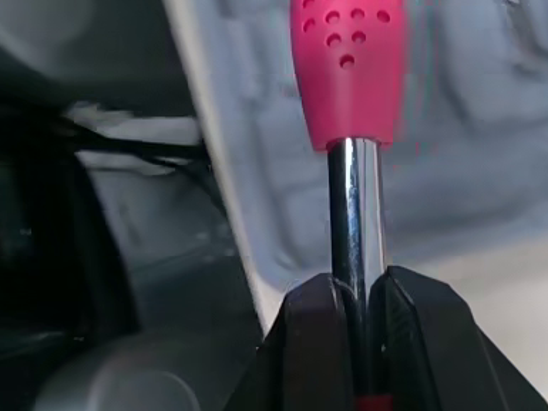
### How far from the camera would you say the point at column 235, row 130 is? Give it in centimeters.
20.3

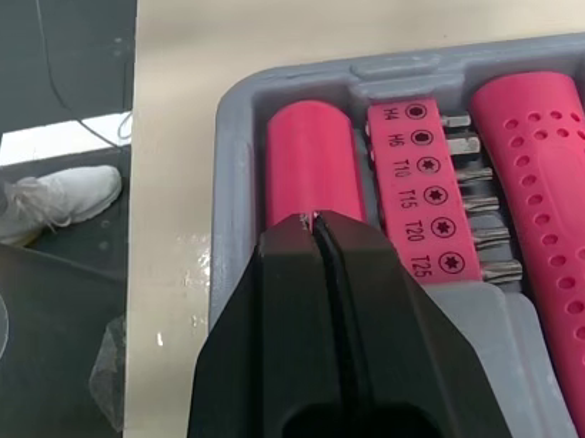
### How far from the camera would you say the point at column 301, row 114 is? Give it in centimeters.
12.5

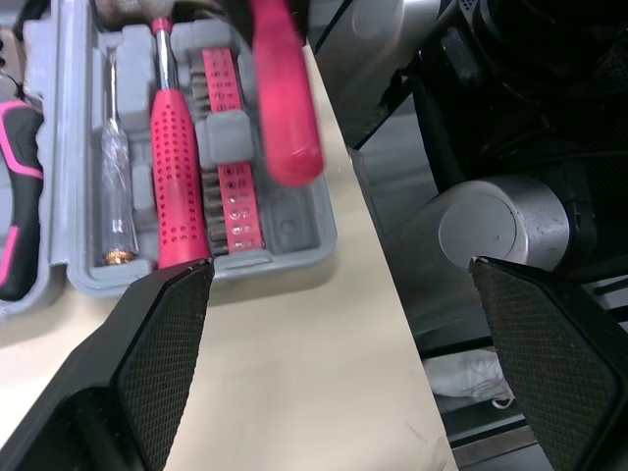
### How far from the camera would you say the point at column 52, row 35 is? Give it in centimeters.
21.0

